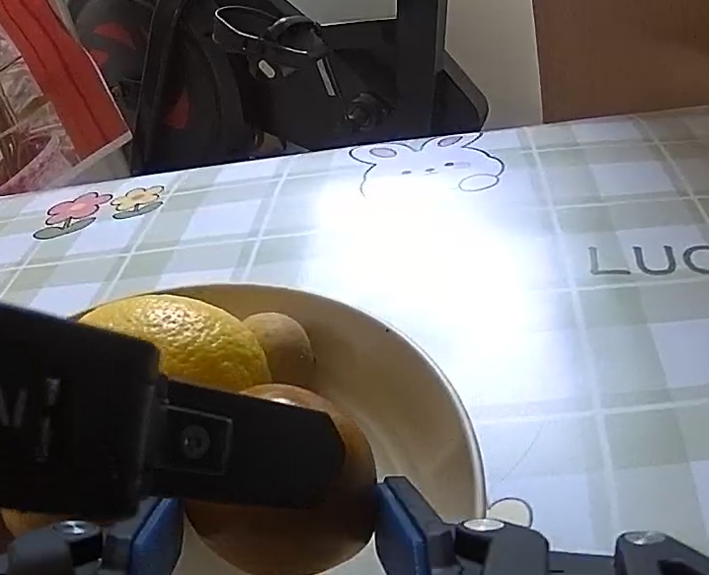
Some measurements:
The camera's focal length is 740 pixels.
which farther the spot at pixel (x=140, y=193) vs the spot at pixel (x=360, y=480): spot at pixel (x=140, y=193)
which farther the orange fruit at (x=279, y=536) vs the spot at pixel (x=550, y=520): spot at pixel (x=550, y=520)
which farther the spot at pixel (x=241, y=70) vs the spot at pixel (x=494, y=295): spot at pixel (x=241, y=70)
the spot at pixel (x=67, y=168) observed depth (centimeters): 113
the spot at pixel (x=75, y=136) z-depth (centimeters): 114
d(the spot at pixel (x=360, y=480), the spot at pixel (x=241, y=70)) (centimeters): 108
